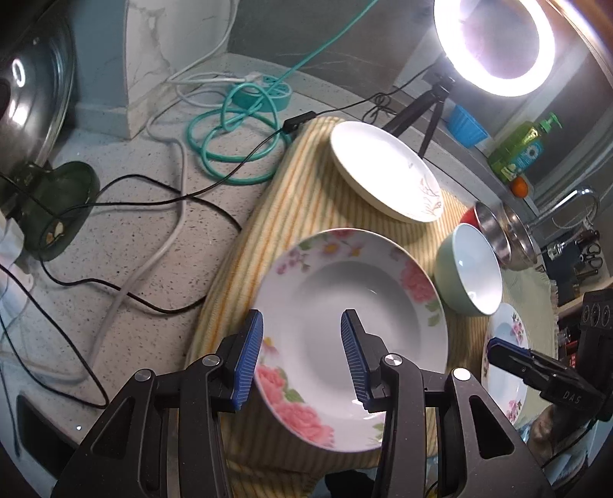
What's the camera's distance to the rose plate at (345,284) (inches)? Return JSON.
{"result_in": 7.8}

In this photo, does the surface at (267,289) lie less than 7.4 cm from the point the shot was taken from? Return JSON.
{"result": false}

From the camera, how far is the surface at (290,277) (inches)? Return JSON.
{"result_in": 6.5}

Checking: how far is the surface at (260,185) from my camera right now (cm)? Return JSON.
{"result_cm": 26.6}

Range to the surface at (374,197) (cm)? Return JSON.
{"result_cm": 22.7}

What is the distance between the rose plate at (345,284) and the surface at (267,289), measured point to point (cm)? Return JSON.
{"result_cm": 7.6}

